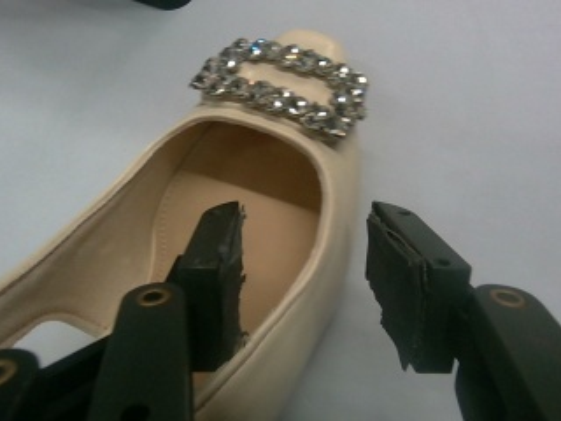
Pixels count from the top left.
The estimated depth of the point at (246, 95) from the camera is 12.3 centimeters.
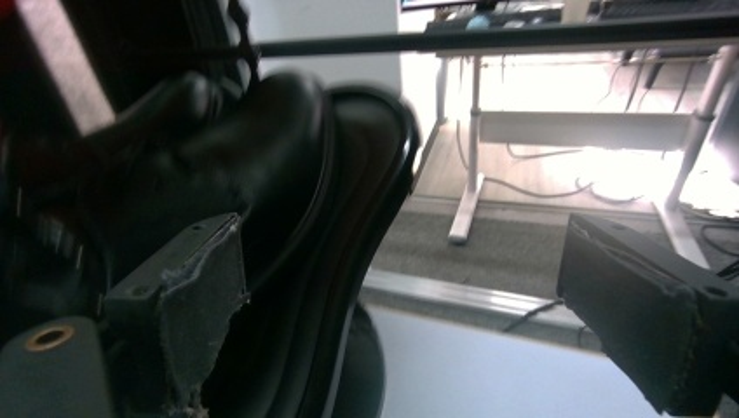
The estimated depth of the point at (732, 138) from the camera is 133.0 centimeters.
